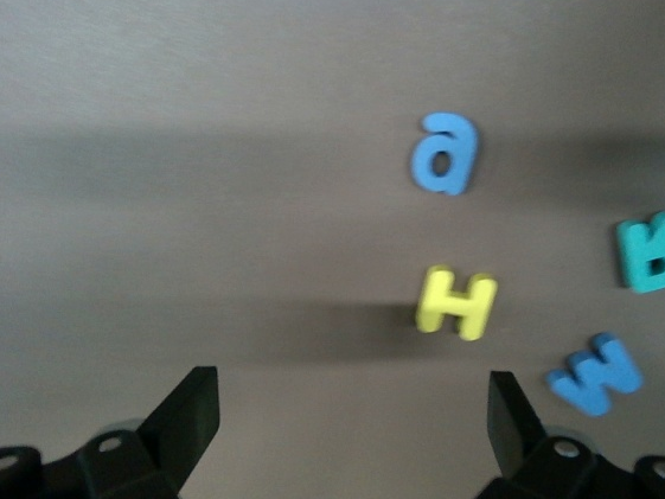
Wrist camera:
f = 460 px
**Does the blue letter at 454,138 lie on the left-hand or right-hand side of the gripper? Answer in a sentence.**
That's right.

**Ignoring left-right and up-down, how far ahead of the fingers along the gripper's pointing direction is the blue letter at 454,138, in millimetres? Tell me briefly.**
Roughly 37mm ahead of the tips.

